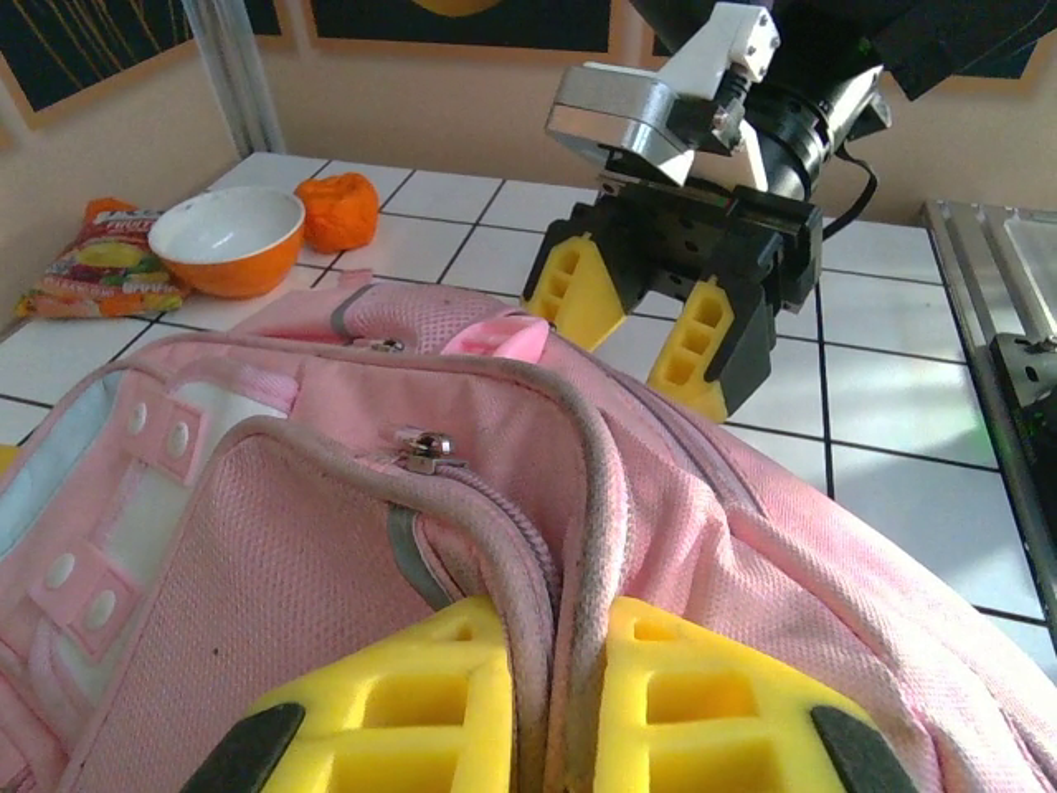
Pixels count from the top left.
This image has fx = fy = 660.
(1) how wide is the orange-and-white bowl, more than 10 inches?
1) Yes
2) No
Solution: 2) No
(2) How far back from the lens is the bag at column 248, row 503?
1) 5.2 inches
2) 3.2 inches
Solution: 1) 5.2 inches
